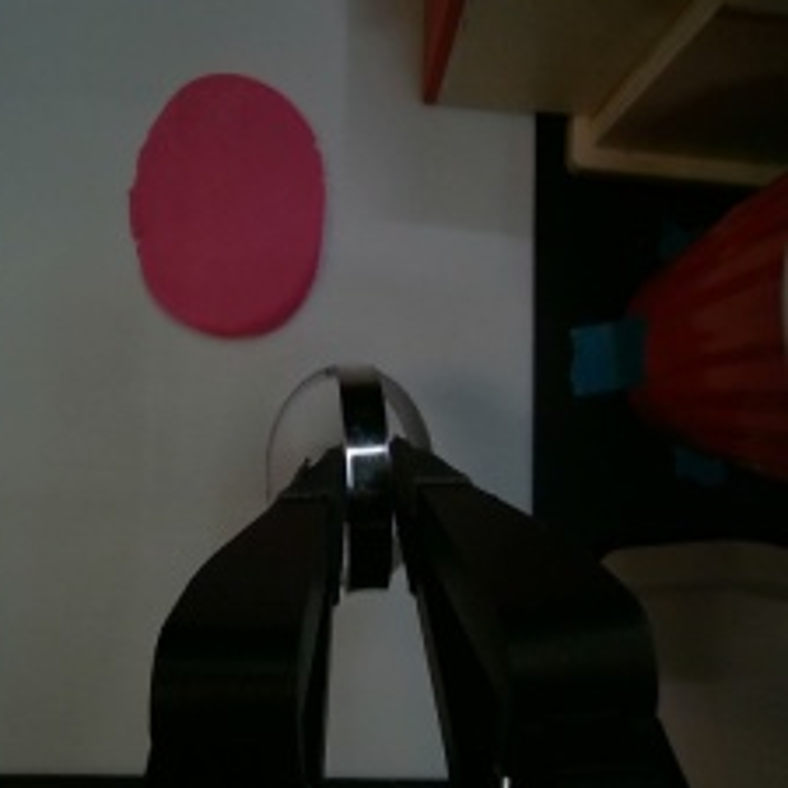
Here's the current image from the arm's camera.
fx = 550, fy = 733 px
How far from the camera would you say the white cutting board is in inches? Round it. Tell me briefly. The depth is 9 inches.
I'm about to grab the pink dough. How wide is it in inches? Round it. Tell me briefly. Approximately 3 inches.
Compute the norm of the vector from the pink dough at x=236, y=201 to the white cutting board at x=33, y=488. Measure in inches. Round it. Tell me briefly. Straight line: 5 inches.
